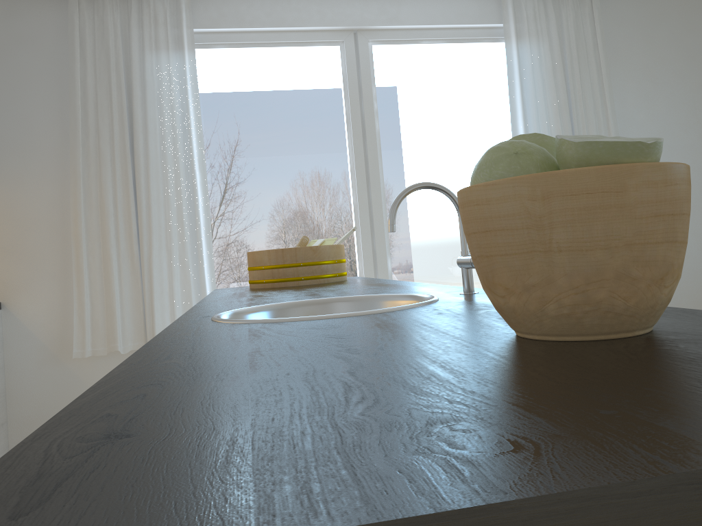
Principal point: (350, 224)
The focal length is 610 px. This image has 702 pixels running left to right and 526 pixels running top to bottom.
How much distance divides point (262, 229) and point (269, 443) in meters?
3.43

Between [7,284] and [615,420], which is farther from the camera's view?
[7,284]

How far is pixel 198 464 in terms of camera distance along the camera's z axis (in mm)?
272

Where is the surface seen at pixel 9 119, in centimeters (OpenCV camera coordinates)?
(-191, -59, 340)

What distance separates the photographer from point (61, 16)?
348cm

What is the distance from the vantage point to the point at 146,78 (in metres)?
3.45

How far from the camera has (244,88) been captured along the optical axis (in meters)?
3.73

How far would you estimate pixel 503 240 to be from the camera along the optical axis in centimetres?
51

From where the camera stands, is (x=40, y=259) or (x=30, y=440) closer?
(x=30, y=440)

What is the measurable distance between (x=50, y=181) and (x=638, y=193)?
3.51m

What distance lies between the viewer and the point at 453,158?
12.9ft

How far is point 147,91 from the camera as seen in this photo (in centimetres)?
345

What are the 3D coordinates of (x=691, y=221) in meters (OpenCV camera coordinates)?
(2.30, -0.02, 4.09)

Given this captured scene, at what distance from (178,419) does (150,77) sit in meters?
3.42

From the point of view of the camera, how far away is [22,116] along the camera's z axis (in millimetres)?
3408

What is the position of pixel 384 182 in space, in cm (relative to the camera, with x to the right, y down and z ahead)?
(21, -27, 384)

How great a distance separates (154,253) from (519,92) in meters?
2.44

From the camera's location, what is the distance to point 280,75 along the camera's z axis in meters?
3.77

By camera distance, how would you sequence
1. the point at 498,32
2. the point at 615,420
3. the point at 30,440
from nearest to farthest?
the point at 615,420 → the point at 30,440 → the point at 498,32

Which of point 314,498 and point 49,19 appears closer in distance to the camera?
point 314,498

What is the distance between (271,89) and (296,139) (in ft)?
1.14

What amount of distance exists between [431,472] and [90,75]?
366 cm

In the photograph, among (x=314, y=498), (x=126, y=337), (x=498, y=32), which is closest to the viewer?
(x=314, y=498)
